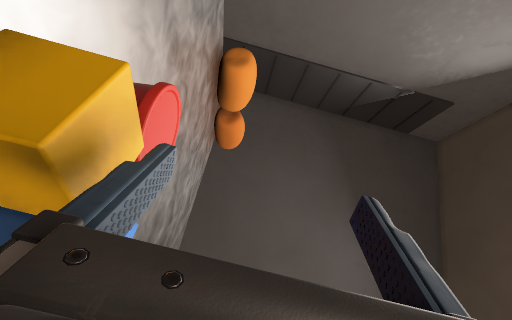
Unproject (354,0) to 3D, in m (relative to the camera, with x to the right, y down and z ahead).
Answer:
(0.617, -1.000, 1.597)

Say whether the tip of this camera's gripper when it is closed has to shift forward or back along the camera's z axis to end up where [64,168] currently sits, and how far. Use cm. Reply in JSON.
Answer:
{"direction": "back", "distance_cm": 4.8}

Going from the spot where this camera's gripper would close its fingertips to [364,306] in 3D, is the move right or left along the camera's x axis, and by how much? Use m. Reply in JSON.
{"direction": "right", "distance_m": 0.020}

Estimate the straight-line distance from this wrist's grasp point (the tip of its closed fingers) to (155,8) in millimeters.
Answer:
247

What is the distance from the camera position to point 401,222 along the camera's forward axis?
2.39 metres

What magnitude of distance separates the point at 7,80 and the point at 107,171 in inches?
2.19

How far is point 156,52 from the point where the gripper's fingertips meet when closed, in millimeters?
246

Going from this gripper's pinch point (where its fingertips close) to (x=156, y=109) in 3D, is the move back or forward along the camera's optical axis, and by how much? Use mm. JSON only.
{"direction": "forward", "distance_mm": 62}

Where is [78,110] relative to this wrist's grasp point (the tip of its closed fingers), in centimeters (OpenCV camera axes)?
(-7.9, -3.5, -4.8)

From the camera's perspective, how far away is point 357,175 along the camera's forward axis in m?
2.49

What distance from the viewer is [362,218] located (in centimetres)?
14.1

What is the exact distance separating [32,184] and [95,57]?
0.07 m

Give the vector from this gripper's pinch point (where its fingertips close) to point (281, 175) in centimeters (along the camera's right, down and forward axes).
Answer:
(23.3, 13.0, 223.5)

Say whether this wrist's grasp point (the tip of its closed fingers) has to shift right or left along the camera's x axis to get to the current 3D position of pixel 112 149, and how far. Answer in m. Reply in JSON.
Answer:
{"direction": "left", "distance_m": 0.084}

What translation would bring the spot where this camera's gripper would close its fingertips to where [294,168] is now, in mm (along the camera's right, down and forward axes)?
(361, 66, 2277)

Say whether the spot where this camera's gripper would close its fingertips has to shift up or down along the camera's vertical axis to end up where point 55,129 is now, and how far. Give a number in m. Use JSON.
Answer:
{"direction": "up", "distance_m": 0.026}

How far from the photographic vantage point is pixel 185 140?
0.56 m

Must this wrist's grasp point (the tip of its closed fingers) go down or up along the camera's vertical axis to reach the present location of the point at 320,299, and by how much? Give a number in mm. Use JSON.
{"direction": "down", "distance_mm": 18}

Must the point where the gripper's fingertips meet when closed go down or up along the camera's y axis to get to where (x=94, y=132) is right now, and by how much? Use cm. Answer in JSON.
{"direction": "up", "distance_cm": 2.8}

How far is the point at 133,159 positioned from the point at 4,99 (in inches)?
2.89
